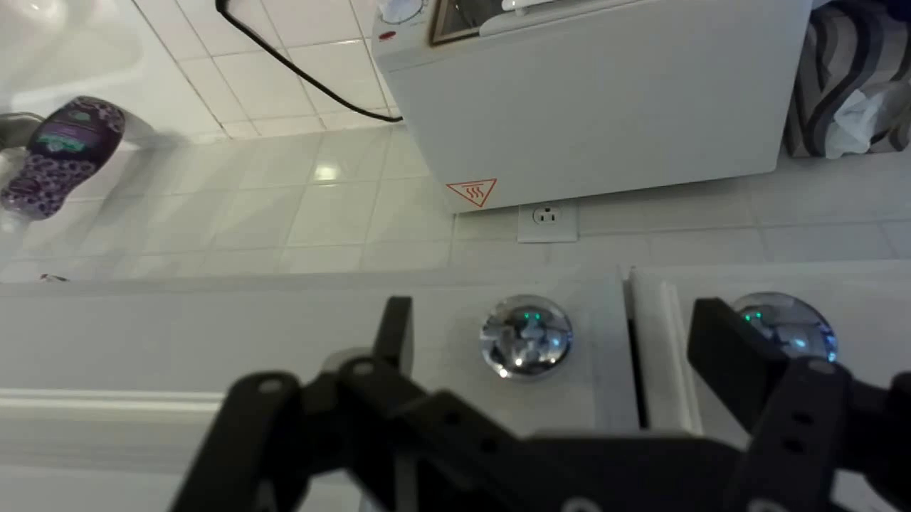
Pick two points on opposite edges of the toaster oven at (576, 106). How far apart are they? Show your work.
Real span ≈ 36.1 cm
Opposite edges: (397, 106), (788, 106)
Span in the image = 788 - 397 = 391 px
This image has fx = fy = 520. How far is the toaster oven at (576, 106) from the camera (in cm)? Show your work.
Depth = focal length · real span / span in the image = 520 · 36.1 / 391 = 48.0 cm
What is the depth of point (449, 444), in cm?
8.5
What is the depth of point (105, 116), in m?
0.81
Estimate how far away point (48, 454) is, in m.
0.20
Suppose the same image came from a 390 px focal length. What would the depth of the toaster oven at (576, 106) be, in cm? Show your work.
Depth = focal length · real span / span in the image = 390 · 36.1 / 391 = 36.0 cm
